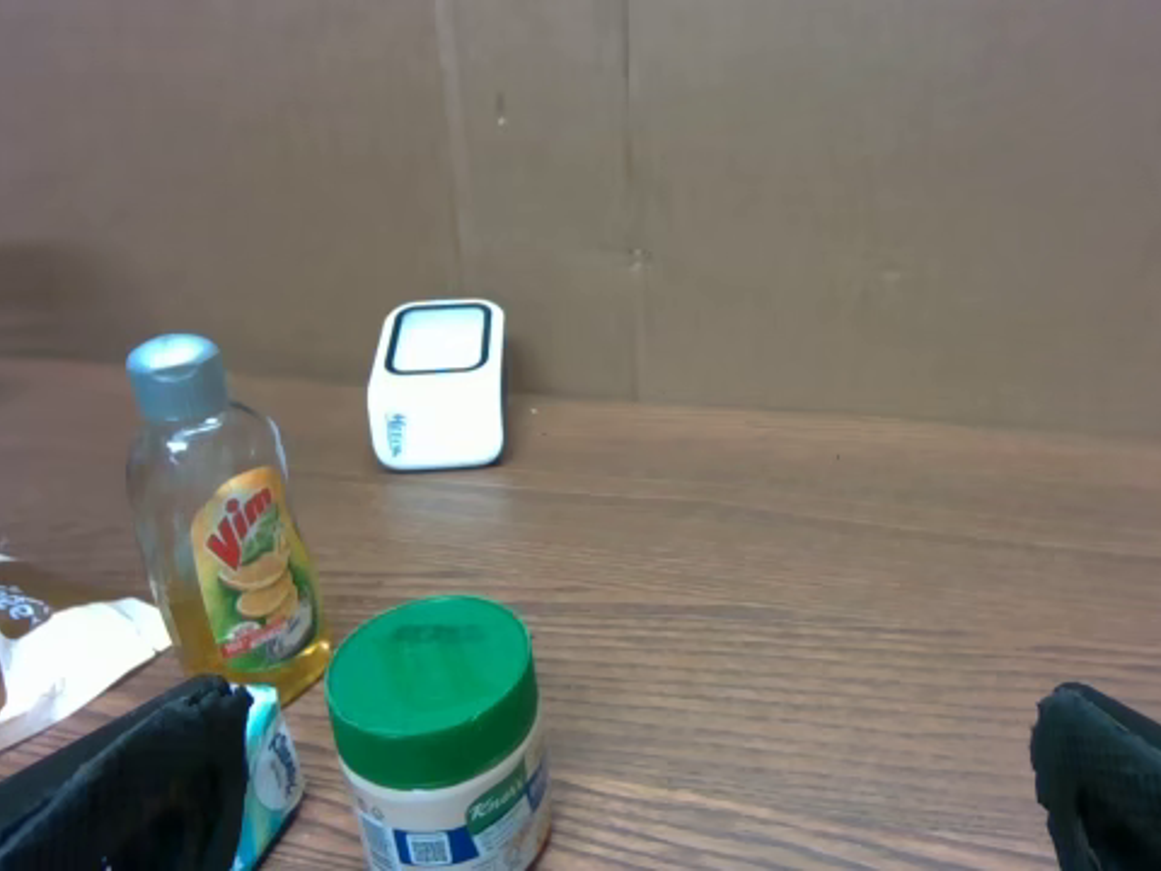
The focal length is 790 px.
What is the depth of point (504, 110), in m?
0.585
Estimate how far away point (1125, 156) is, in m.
0.501
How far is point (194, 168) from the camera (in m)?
0.674
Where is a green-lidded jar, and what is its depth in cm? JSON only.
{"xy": [434, 681], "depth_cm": 24.6}
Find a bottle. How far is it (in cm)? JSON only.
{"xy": [228, 567], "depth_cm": 31.2}
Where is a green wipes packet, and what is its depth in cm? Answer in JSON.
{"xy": [276, 785], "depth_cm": 28.4}
